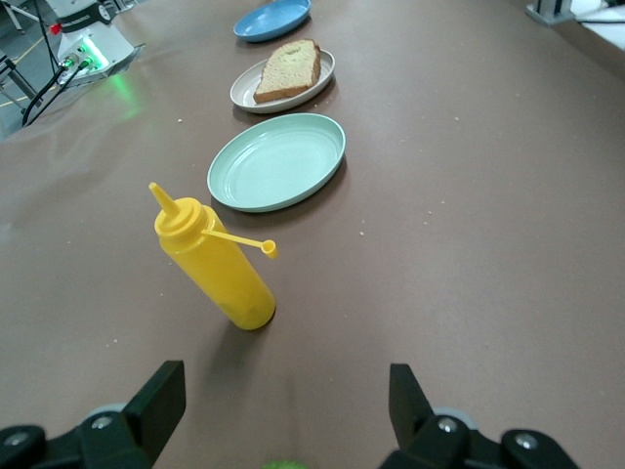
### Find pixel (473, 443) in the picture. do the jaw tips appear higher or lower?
In the picture, the jaw tips appear higher than pixel (473, 443).

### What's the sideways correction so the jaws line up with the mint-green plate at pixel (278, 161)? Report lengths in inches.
1.5 in left or so.

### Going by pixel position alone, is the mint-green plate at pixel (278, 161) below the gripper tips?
No.

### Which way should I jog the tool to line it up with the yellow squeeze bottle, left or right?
I'm going with left.

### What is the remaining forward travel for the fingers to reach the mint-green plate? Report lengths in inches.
15.5 in ahead.

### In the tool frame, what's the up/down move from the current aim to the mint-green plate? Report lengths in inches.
Move 4.8 in up.

